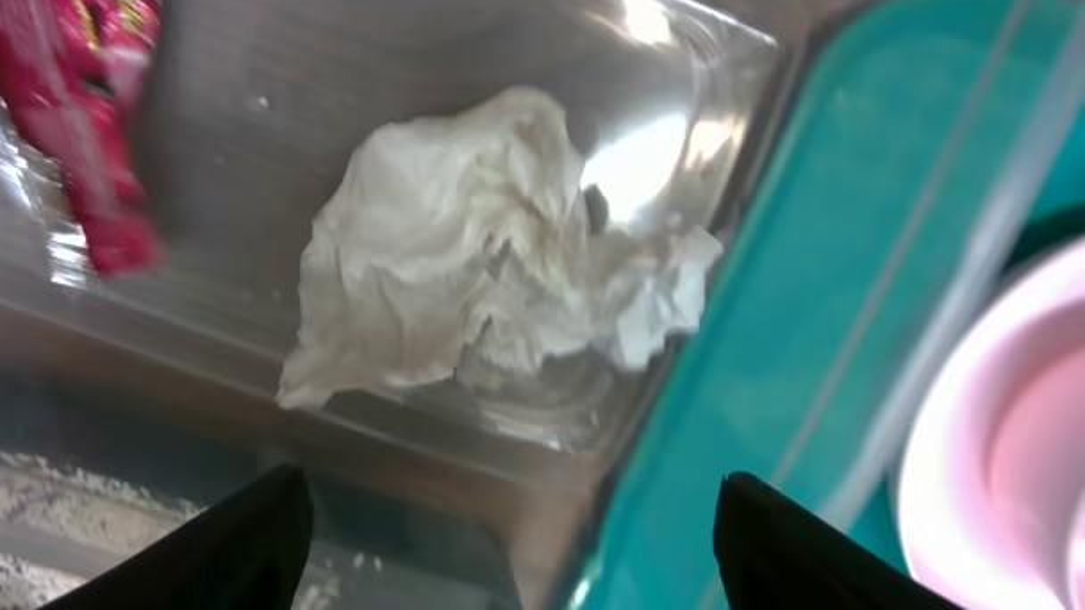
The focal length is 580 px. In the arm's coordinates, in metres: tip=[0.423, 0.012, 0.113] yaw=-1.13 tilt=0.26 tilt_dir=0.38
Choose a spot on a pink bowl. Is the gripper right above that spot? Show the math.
Pink bowl: pixel (991, 478)
Spot straight below the gripper: (508, 323)
Gap right in the picture ≈ 0.175 m
Gap up in the picture ≈ -0.054 m
Picture right, in the arm's axes = (cos(yaw), sin(yaw)) = (cos(-1.13), sin(-1.13)) = (0.427, -0.904)
Picture up, in the arm's axes = (-sin(yaw), cos(yaw)) = (0.904, 0.427)
Move = gap right × picture right + gap up × picture up = 0.175 × (0.427, -0.904) + (-0.054) × (0.904, 0.427) = (0.026, -0.181) m
Target = tip + move = (0.423, 0.012) + (0.026, -0.181) = (0.449, -0.169) m
Distance to move = √(0.026² + (-0.181)²) = 0.183 m
Lined up (within 0.02 m)? 0.183 ≥ 0.02, so no
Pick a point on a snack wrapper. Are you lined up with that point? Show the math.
Snack wrapper: pixel (59, 24)
Spot straight below the gripper: (508, 323)
Gap right in the picture ≈ -0.121 m
Gap up in the picture ≈ 0.091 m
Picture right, in the arm's axes = (cos(yaw), sin(yaw)) = (cos(-1.13), sin(-1.13)) = (0.427, -0.904)
Picture up, in the arm's axes = (-sin(yaw), cos(yaw)) = (0.904, 0.427)
Move = gap right × picture right + gap up × picture up = -0.121 × (0.427, -0.904) + 0.091 × (0.904, 0.427) = (0.031, 0.148) m
Target = tip + move = (0.423, 0.012) + (0.031, 0.148) = (0.454, 0.160) m
Distance to move = √(0.031² + 0.148²) = 0.151 m
Lined up (within 0.02 m)? 0.151 ≥ 0.02, so no
